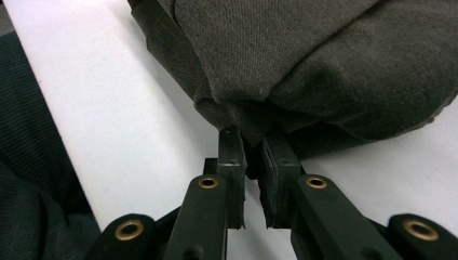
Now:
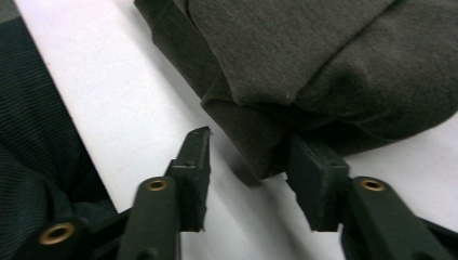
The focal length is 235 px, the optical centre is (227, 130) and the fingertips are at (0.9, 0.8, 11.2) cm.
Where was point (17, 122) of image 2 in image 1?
[13, 135]
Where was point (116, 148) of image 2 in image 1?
[103, 168]
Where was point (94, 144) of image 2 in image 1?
[82, 164]
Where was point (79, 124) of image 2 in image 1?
[68, 143]
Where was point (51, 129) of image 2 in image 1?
[47, 141]
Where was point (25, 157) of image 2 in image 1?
[20, 169]
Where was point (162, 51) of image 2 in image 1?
[156, 57]
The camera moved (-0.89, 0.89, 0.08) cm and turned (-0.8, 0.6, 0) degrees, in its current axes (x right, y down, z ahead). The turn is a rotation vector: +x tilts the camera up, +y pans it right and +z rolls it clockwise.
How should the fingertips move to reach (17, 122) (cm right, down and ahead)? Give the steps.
Match in image 1: (13, 135)
Lens distortion: small, but there's too little parallax to triangulate reliably
Depth: about 23.4 cm
Right of the camera: about -21.1 cm
Down from the camera: about -0.8 cm
Offset = (right, down, depth) - fingertips = (-21.1, -0.8, 23.4) - (0.9, 0.8, 11.2) = (-22.0, -1.6, 12.2) cm
Would closing now pinch that exact spot? no
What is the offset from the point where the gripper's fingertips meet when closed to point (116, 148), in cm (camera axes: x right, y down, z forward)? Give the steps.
Match in image 1: (103, 168)
Lens distortion: small
With the camera's turn undone = (103, 168) rotated by (0.8, -0.6, 0) degrees = (100, 165)
Disparity in y = 165 - 148 = 17 px
Pixels from centre = 165 - 130 = 35 px
Depth = (focal length * move down - pixels from centre * move ahead) / disparity = (235 * 0.89 - 35 * 0.08) / 17 = (209.15 - 2.8) / 17 = 206.35 / 17 = 12.1 cm
Right of the camera = (x - centre x) * depth / focal length = (116 - 227) * 12.1 / 235 = -5.7 cm
Down from the camera = (y - centre y) * depth / focal length = (148 - 130) * 12.1 / 235 = 0.9 cm
Offset = (right, down, depth) - fingertips = (-5.7, 0.9, 12.1) - (0.9, 0.8, 11.2) = (-6.6, 0.1, 0.9) cm
Would closing now pinch that exact spot? no
